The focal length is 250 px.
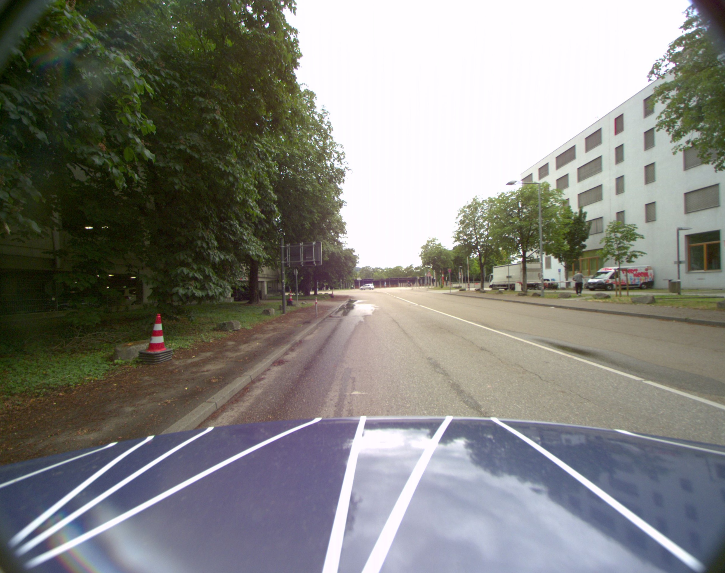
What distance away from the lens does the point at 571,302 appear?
14771mm

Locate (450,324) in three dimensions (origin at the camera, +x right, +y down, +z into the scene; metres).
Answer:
(3.49, 1.42, 10.23)

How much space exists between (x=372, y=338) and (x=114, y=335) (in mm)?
7393

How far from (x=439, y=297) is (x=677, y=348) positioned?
2034 cm

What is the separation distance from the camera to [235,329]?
28.1 feet

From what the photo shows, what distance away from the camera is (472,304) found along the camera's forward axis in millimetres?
17729

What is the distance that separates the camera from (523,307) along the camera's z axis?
48.0ft

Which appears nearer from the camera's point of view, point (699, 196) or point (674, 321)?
point (674, 321)

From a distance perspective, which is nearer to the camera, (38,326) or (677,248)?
(38,326)

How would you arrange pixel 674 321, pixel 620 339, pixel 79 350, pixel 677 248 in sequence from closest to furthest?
pixel 79 350 < pixel 620 339 < pixel 674 321 < pixel 677 248

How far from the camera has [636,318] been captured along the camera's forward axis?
944cm

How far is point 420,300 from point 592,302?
1179 cm

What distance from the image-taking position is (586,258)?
111 feet

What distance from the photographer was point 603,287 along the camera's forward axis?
25791 millimetres

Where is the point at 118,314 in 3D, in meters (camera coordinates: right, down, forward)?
(-11.33, 1.17, 11.76)

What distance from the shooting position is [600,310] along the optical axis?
37.0 feet

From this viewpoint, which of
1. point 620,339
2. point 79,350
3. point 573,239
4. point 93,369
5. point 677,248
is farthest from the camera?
point 573,239

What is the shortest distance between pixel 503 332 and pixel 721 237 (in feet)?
93.0

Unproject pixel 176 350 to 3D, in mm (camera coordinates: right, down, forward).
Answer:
(-4742, 1550, 6443)

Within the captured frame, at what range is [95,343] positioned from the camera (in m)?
6.19

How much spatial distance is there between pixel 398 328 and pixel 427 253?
38.7m

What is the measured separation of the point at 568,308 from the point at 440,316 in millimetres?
6419
